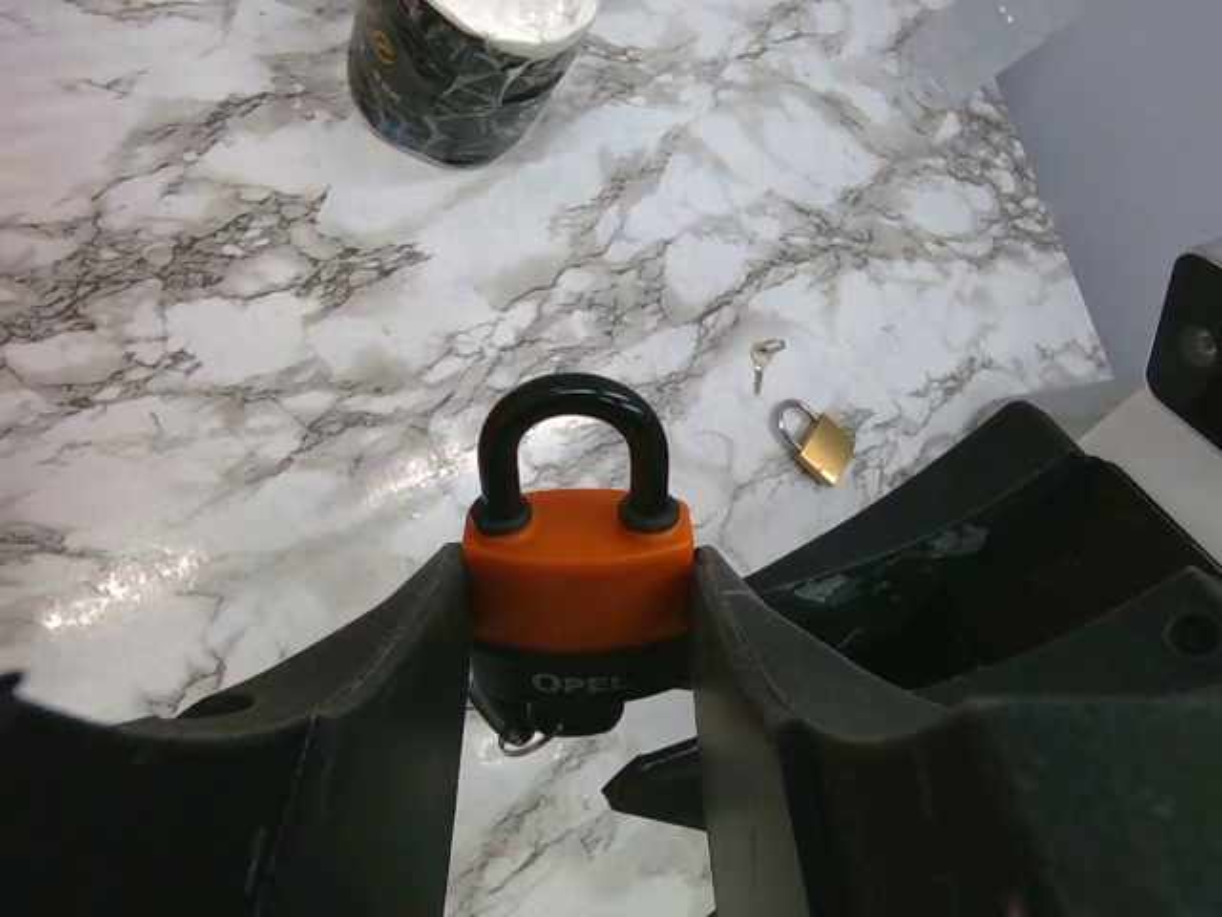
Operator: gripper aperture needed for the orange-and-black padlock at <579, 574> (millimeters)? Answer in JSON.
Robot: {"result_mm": 41}
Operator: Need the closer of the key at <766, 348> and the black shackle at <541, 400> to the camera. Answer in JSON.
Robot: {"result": "black shackle"}
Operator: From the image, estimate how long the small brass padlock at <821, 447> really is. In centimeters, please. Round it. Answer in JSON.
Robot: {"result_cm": 6}
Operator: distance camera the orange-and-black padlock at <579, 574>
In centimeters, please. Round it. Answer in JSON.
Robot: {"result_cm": 13}
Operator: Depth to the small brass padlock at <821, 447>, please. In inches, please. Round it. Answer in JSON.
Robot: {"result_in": 19}
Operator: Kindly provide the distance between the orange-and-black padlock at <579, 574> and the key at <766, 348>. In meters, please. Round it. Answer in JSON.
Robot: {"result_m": 0.37}
